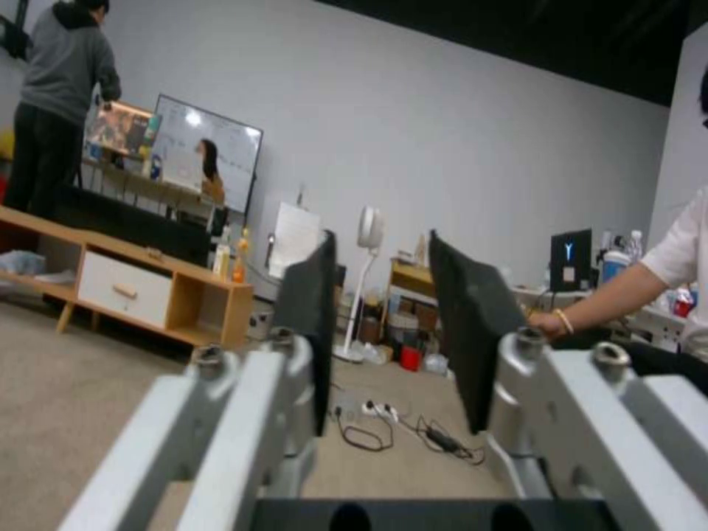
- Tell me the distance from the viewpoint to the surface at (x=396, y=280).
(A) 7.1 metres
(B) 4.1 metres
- B
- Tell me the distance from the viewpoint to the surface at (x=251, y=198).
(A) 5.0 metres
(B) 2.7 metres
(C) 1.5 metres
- A
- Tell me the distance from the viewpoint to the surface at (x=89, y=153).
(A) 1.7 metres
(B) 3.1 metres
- B
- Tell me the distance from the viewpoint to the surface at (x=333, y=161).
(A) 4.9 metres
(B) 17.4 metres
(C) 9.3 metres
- A
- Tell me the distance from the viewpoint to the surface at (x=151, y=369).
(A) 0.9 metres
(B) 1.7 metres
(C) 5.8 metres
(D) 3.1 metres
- B
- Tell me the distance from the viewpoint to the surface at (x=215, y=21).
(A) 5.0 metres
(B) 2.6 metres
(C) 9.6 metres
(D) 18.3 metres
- A
